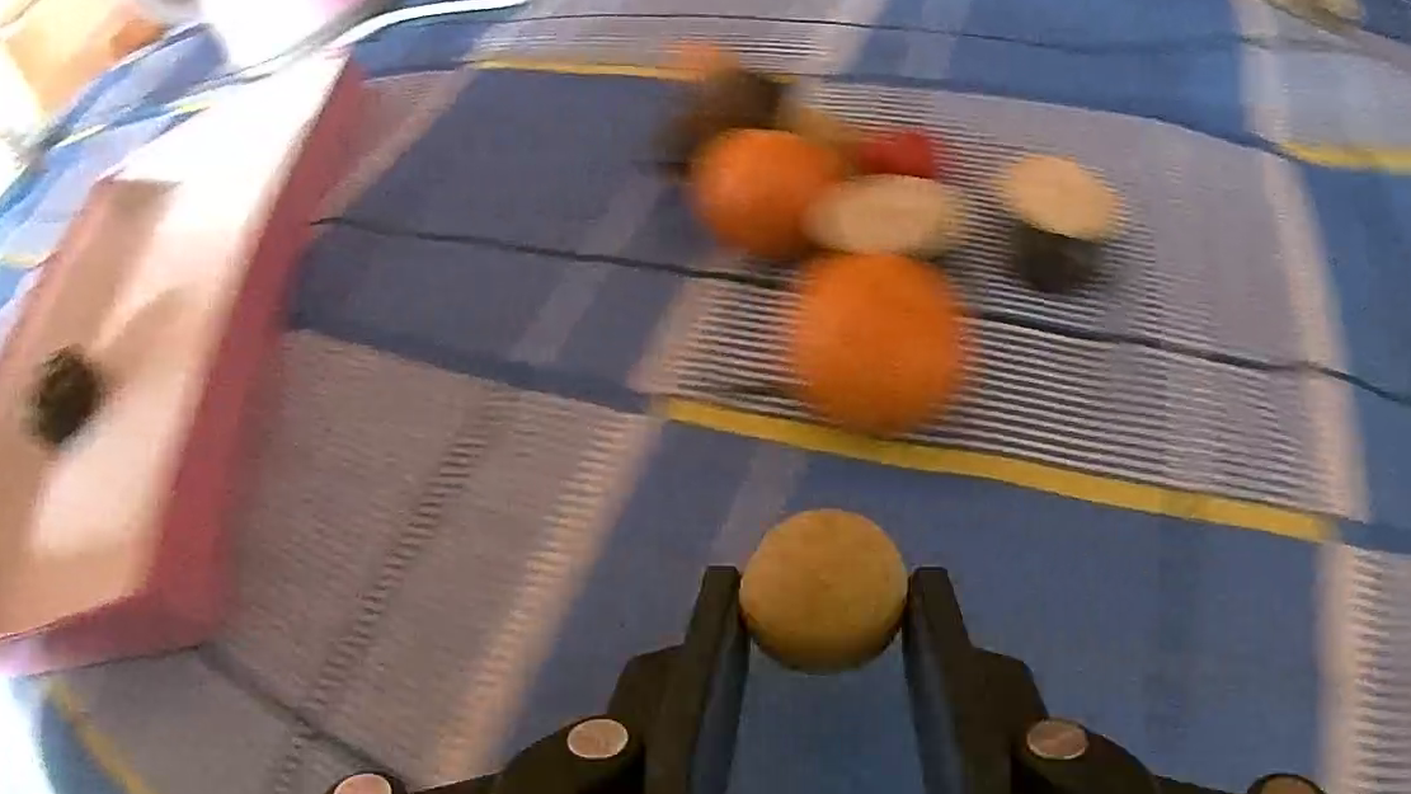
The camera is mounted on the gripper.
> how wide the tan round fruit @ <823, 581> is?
2.3 centimetres.
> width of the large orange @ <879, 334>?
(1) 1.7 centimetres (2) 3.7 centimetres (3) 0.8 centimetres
2
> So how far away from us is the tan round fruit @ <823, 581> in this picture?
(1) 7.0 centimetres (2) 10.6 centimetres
2
